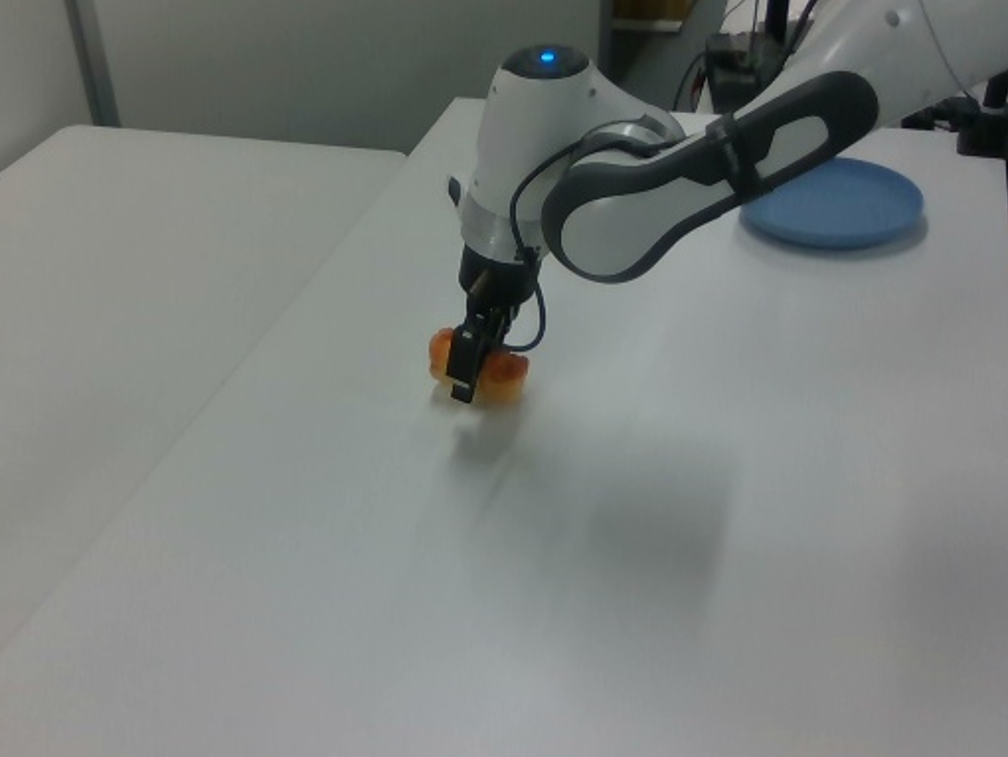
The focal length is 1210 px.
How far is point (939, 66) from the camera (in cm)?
84.6
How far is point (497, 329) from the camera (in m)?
1.154
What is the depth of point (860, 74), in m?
0.851
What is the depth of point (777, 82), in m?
0.878
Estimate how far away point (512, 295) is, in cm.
111.6
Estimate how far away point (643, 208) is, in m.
0.919
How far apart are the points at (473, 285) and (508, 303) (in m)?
0.037
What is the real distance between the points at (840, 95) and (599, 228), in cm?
19.3
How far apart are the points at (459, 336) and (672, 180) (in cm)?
28.1
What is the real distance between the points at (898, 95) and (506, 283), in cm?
36.8
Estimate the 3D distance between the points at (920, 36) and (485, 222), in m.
0.374
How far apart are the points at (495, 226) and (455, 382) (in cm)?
18.6
